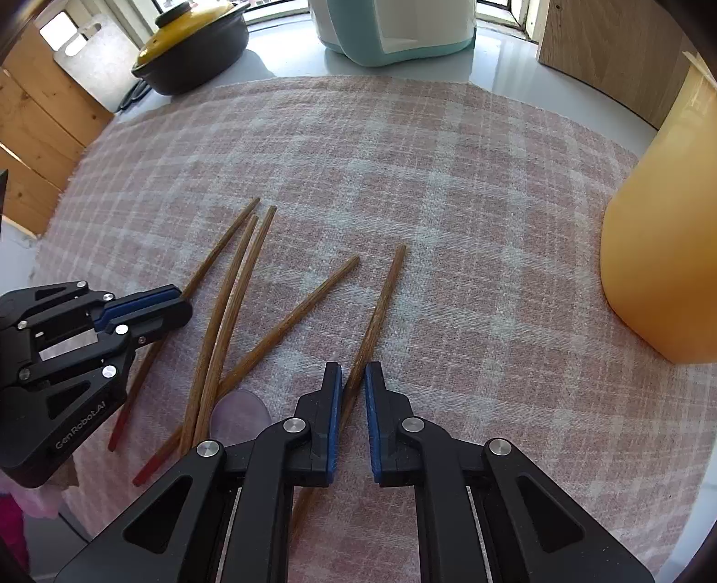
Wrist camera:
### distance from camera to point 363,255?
143 millimetres

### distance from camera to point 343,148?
166 millimetres

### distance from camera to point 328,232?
150 millimetres

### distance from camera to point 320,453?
68 millimetres

